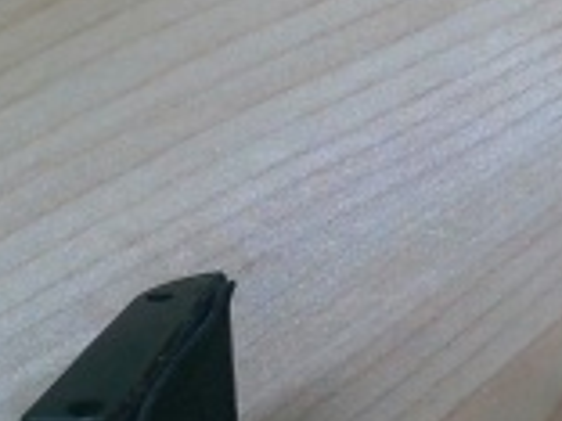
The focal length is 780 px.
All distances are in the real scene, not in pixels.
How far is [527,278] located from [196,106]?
0.208 ft

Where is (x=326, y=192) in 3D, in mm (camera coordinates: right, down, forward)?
(8, -3, 131)

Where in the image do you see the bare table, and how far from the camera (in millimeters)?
(394,95), 137 millimeters

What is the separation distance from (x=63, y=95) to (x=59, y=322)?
0.133ft

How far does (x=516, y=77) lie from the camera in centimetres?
13.7

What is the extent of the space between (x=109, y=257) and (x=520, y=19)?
83 millimetres

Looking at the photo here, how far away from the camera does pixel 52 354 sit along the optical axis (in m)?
0.124

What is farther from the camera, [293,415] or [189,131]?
[189,131]

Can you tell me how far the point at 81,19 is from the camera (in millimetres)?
149

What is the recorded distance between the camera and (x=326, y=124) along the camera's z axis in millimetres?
136

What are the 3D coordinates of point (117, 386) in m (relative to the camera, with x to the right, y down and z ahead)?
(-0.014, 0.016, 0.071)

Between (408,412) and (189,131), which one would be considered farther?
(189,131)

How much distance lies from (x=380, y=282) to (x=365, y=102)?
33 mm

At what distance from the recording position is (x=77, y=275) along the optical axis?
129 millimetres

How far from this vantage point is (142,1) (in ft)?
0.492

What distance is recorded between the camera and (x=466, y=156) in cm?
13.1

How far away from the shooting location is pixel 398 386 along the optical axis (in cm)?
11.6
